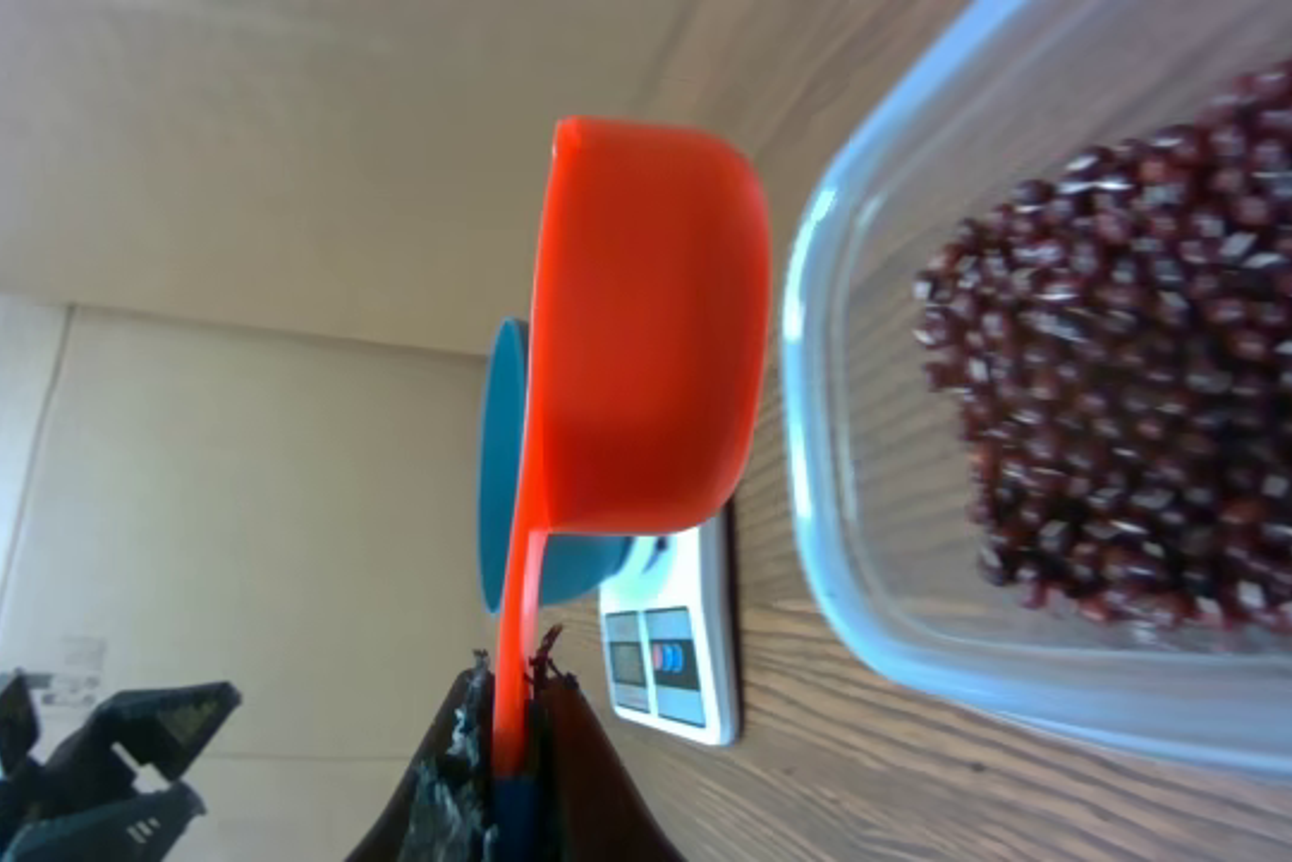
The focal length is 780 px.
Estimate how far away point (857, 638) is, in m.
0.155
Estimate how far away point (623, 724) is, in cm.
50.9
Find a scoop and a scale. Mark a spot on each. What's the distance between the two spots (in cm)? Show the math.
Scoop: at (651, 278), depth ≈ 9.5 cm
Scale: at (668, 623), depth ≈ 39.3 cm
Gap across the image ≈ 12.9 cm
Depth gap = 39.3 - 9.5 = 29.8 cm
Total distance = sqrt(gap across the image^2 + depth gap^2) = sqrt(12.9^2 + 29.8^2) = 32.5 cm
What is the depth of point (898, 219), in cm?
17.4
